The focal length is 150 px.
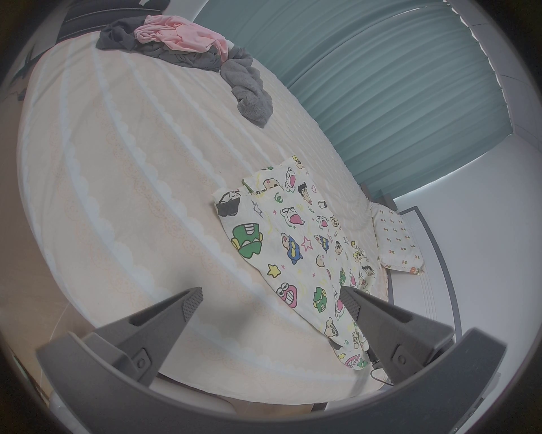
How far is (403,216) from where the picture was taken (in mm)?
1165

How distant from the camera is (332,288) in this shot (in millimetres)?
278

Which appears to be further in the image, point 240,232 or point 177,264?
point 240,232

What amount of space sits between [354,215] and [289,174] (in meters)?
0.51

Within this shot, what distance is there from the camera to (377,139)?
1156mm

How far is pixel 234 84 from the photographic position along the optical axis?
339 mm

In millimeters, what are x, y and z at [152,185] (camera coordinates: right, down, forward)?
(-134, -36, 138)

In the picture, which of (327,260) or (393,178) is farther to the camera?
(393,178)

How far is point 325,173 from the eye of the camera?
1.909 ft

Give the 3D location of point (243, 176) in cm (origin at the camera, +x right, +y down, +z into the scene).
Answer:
(-4.6, -7.0, 24.6)

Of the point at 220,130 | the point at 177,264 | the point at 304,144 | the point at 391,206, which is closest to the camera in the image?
the point at 177,264

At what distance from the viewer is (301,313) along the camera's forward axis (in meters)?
0.21

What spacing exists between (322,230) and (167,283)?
34.1cm

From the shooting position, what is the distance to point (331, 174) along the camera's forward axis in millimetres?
649

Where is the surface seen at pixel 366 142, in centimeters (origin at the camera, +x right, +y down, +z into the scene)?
(97.9, -76.1, 122.6)

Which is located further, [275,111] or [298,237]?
[275,111]

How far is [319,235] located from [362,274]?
0.29 metres

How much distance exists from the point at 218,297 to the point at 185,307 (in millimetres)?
78

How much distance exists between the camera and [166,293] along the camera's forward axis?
0.11 meters

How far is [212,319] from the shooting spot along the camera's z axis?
130mm

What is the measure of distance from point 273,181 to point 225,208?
0.14 metres

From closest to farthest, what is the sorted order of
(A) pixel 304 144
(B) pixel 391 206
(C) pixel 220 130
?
(C) pixel 220 130, (A) pixel 304 144, (B) pixel 391 206

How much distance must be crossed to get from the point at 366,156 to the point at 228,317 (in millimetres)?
1760
